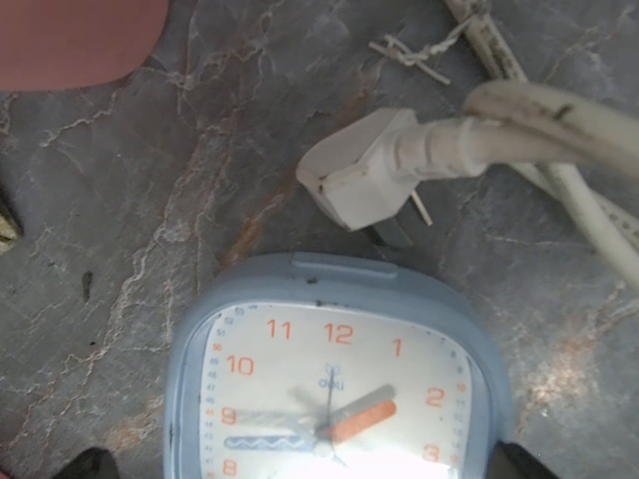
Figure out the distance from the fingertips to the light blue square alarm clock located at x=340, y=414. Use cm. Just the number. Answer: 1.8
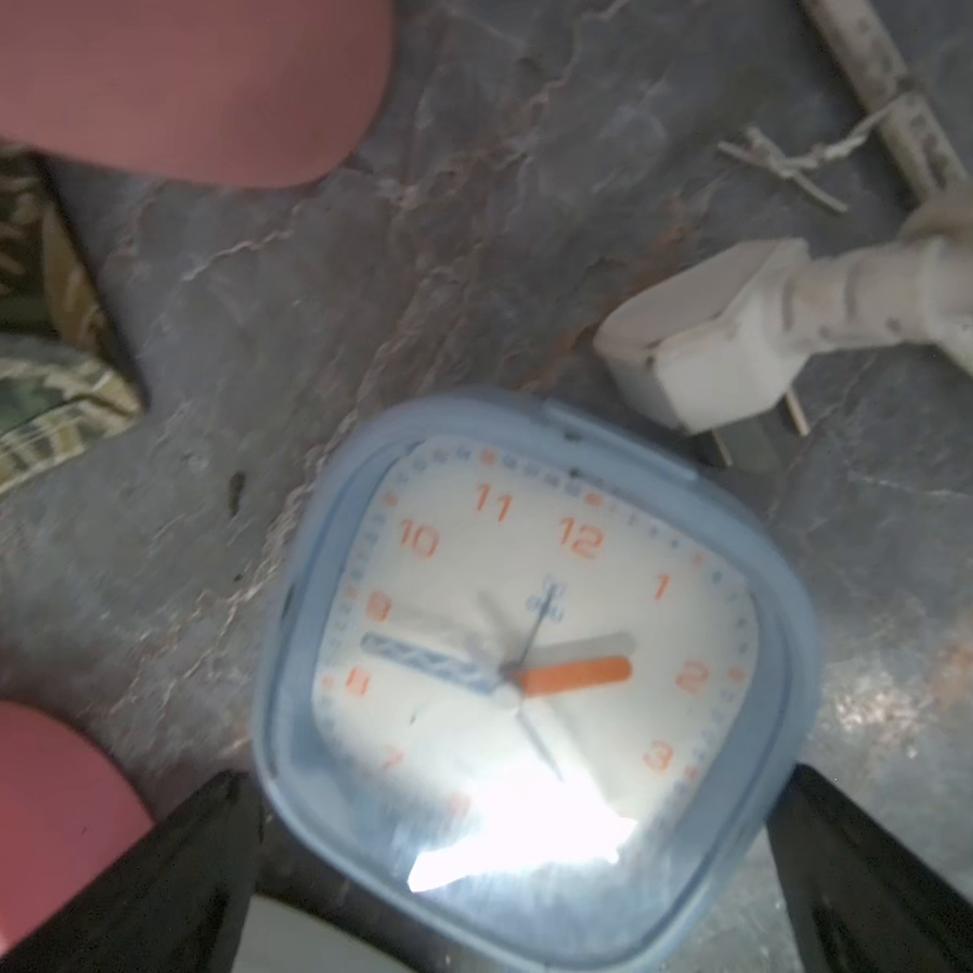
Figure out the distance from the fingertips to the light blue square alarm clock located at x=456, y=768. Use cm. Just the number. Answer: 1.2
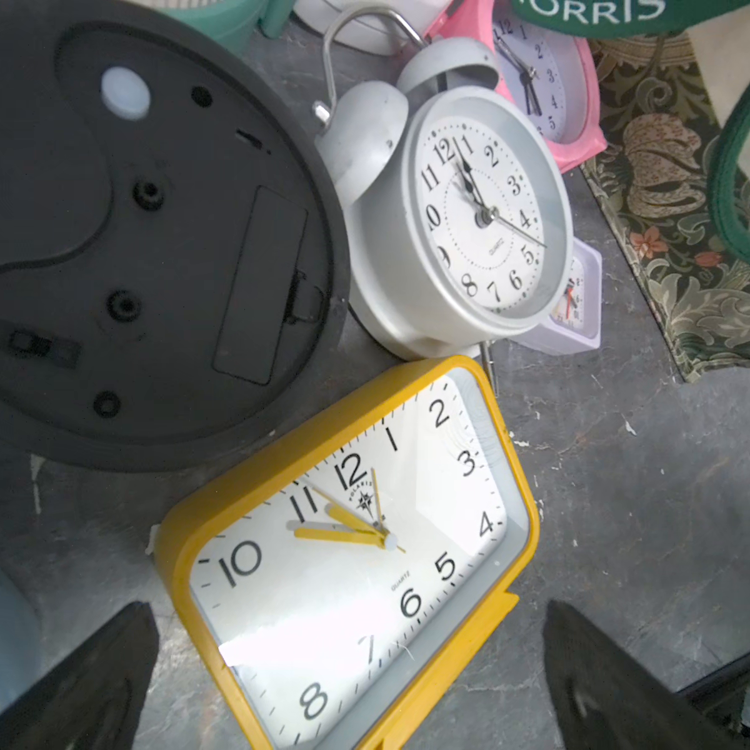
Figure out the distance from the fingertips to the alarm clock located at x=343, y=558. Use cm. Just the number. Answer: 6.5
